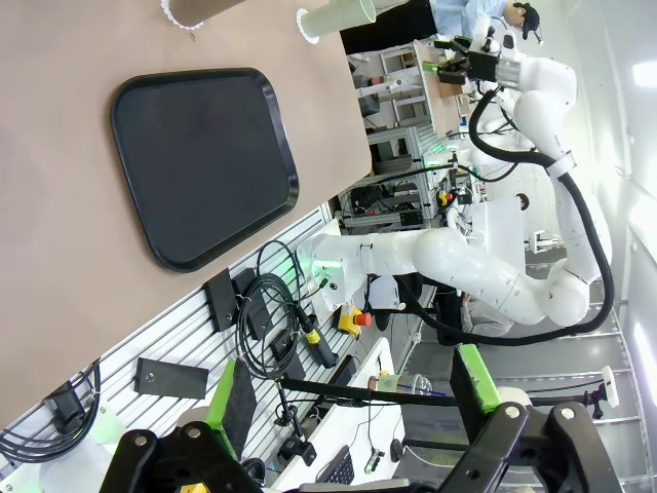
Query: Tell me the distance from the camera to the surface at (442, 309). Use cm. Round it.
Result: 296 cm.
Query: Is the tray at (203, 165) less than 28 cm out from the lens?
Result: No.
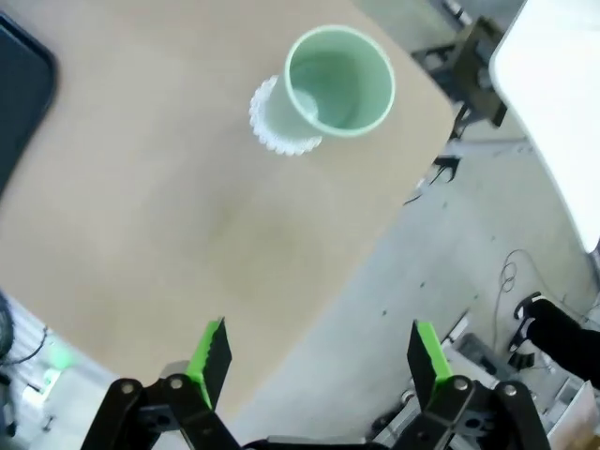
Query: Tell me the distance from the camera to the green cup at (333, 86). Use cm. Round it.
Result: 34 cm.
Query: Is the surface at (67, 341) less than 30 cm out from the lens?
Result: No.
